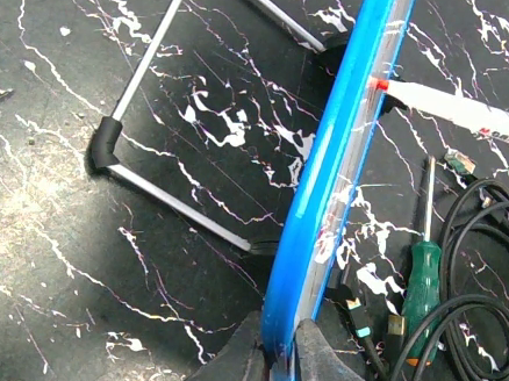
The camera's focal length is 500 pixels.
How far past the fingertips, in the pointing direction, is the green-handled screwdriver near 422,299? 0.123 m
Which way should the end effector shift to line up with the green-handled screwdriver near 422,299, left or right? right
